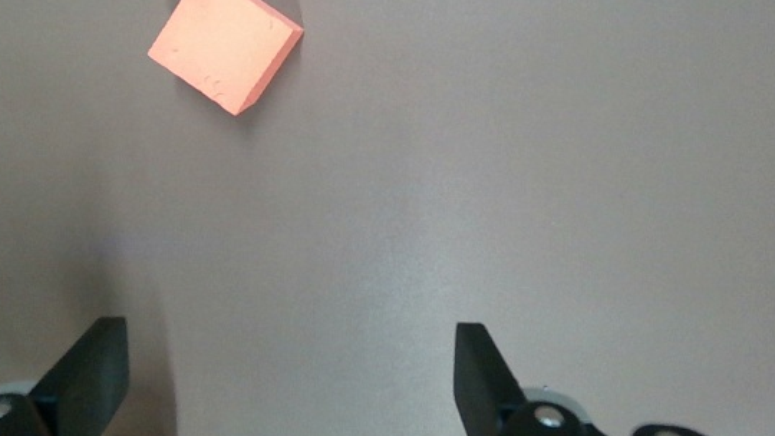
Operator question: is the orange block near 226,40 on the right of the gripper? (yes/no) No
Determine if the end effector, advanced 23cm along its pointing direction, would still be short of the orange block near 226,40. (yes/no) No
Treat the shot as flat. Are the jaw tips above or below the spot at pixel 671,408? Above
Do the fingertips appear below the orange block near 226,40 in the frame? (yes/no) Yes
